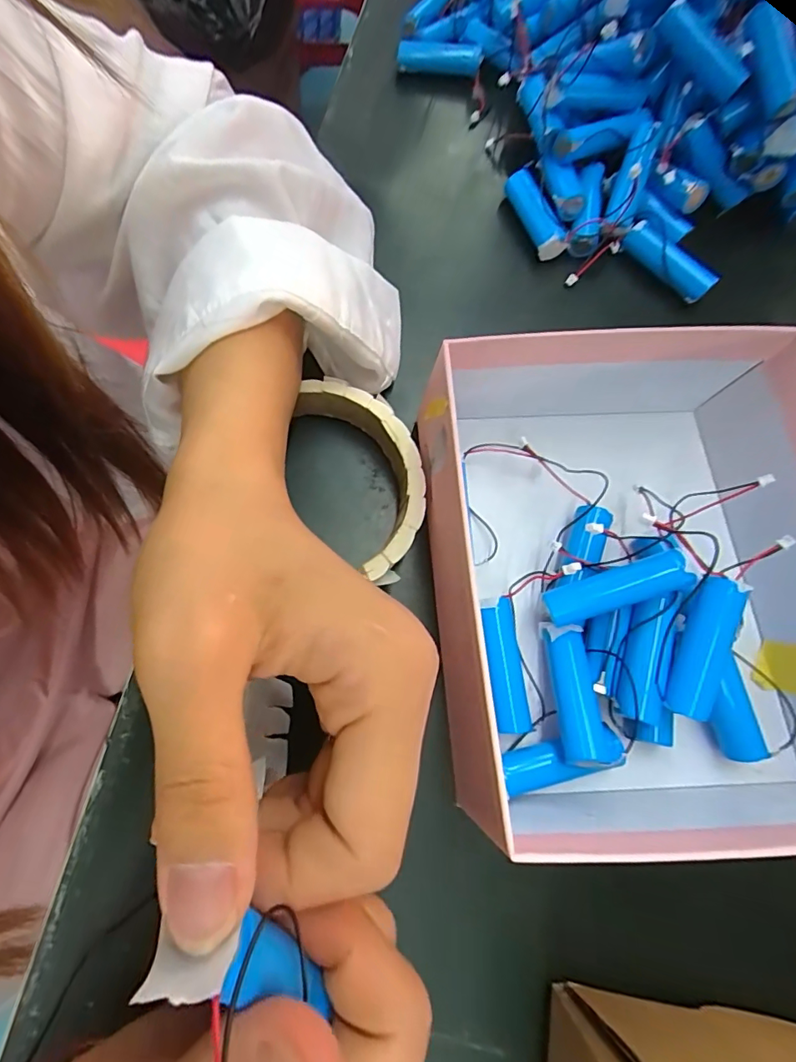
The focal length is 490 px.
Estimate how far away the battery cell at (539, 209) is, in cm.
25.6
